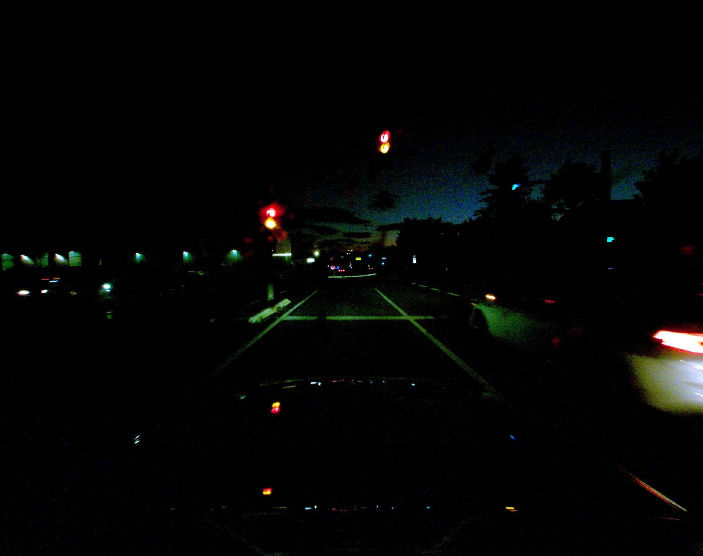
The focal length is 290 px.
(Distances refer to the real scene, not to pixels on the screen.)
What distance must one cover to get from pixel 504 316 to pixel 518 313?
353mm

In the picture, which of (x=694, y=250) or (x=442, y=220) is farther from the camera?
(x=442, y=220)

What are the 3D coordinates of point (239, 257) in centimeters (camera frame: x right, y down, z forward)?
(-2583, -458, 6682)

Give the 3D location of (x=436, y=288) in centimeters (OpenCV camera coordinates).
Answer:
(530, 61, 1860)

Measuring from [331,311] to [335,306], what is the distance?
114 cm

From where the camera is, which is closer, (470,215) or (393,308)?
(393,308)

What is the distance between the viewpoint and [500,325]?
16.2 ft

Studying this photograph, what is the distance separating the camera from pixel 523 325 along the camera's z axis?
4316mm

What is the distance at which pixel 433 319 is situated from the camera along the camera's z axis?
26.4 ft

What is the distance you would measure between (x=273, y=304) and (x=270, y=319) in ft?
7.70

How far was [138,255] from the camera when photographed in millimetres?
66517

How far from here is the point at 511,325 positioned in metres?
4.59

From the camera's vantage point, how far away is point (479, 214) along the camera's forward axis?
114 feet

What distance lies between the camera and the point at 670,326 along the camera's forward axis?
2589 millimetres

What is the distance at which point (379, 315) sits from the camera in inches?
345

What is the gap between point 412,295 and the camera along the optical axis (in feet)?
46.8

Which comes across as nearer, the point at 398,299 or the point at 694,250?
the point at 398,299

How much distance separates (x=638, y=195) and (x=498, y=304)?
21608 mm

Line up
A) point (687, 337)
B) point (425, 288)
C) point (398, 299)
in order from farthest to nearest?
point (425, 288) → point (398, 299) → point (687, 337)

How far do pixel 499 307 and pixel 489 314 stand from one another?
0.37 m

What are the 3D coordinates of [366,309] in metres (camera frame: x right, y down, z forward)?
(0.49, 1.04, 9.97)

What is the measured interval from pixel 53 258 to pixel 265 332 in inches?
4099

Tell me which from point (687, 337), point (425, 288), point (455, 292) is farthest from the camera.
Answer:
point (425, 288)
